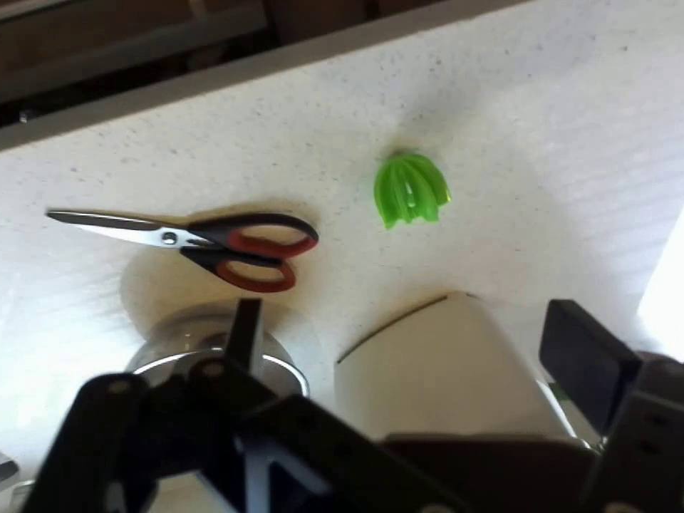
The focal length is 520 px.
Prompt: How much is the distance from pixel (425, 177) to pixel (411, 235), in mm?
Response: 99 millimetres

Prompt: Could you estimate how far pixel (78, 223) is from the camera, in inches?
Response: 15.9 inches

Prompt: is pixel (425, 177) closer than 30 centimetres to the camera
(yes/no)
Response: No

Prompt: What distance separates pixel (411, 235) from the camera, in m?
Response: 0.507 metres

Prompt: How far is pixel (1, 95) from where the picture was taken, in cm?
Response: 37.2 centimetres

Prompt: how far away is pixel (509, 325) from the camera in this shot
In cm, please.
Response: 66.8 centimetres

